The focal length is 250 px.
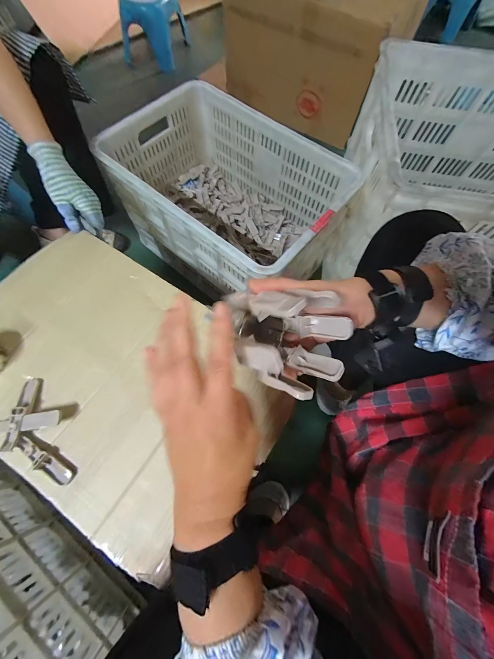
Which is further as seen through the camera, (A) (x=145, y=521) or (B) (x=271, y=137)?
(B) (x=271, y=137)

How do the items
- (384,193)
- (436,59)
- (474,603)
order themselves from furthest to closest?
(436,59), (384,193), (474,603)

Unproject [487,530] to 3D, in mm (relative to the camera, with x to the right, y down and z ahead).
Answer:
(145, 121, 152)

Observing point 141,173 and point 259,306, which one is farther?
point 141,173

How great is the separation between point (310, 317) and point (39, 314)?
1.473 ft

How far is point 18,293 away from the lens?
434 mm

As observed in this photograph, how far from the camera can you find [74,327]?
42.4 cm

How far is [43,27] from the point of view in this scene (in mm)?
1072

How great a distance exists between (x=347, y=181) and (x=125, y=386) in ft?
2.066

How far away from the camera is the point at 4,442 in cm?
34.1

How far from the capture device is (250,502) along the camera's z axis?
486 millimetres

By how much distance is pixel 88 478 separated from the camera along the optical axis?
1.126ft

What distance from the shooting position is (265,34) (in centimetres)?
87.6

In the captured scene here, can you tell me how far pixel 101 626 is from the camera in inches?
17.00

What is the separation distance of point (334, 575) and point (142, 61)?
1.969 m

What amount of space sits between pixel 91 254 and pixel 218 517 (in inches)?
18.90

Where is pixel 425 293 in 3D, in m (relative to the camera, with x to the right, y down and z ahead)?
(0.183, -0.037, 0.259)

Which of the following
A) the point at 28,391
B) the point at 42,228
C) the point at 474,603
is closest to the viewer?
the point at 474,603

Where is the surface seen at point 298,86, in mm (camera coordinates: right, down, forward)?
(196, -935, 972)

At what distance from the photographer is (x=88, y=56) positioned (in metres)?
1.216

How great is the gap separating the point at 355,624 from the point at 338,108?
4.557ft

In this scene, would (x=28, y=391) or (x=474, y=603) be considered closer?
(x=474, y=603)

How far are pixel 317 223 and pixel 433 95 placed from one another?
0.519 metres
